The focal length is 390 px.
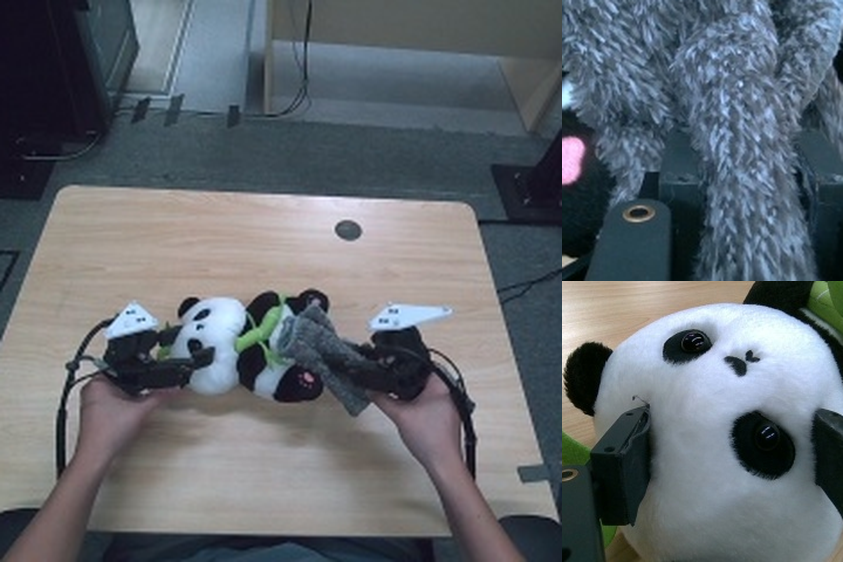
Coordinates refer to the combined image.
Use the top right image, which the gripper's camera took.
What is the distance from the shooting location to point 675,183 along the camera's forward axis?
76 millimetres

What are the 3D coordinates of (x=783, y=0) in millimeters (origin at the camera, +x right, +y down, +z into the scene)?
(22, -39, 107)

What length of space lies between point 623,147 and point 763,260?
4.9 centimetres

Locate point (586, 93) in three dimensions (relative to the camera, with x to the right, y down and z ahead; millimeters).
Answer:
(-30, -12, 100)

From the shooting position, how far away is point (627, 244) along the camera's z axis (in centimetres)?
6.3

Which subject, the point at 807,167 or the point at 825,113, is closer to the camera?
the point at 807,167

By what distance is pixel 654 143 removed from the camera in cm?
10.0

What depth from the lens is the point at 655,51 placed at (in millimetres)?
101

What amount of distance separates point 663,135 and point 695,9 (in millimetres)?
32

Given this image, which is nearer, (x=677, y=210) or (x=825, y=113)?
(x=677, y=210)

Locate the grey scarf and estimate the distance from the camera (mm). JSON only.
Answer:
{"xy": [725, 93], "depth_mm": 84}

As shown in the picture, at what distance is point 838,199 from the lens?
2.93 inches

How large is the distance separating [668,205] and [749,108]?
2.6 centimetres

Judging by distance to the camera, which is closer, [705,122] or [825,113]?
[705,122]

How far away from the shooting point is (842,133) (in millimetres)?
116

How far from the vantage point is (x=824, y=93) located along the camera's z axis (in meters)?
0.12

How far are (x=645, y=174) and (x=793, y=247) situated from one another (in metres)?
0.04

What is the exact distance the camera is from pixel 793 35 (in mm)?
100
